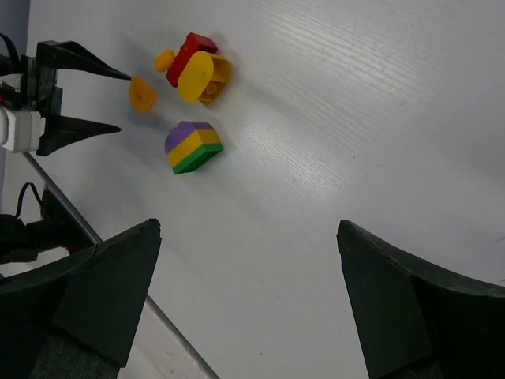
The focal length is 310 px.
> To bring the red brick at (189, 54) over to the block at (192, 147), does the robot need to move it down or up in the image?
down
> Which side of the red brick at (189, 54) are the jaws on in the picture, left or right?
right
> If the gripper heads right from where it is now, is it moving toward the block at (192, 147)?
no
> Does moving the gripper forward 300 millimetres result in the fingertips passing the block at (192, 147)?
yes
